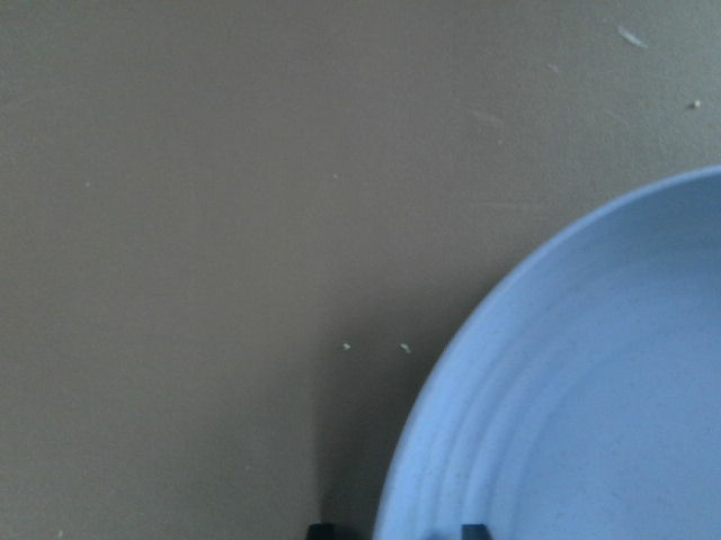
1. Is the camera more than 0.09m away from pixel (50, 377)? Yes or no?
yes
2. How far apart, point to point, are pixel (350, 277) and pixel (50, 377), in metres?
0.092m
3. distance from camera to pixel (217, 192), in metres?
0.158m
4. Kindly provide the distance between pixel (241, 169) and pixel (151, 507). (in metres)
0.103m
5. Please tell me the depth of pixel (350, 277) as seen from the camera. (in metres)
0.160m
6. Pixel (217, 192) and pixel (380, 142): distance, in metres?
0.052m
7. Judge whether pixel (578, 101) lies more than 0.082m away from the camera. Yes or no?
yes
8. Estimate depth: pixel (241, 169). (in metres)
0.159m
